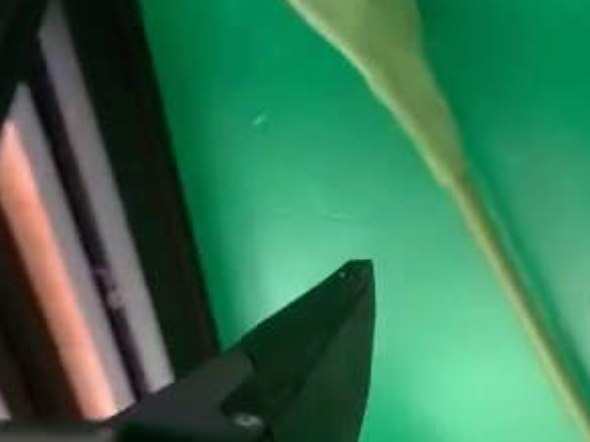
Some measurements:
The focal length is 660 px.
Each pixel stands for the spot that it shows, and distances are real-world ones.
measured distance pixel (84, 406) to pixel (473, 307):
11.0 centimetres
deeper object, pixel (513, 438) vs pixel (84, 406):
pixel (84, 406)
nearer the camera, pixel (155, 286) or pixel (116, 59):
pixel (116, 59)
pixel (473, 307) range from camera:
14.1 centimetres
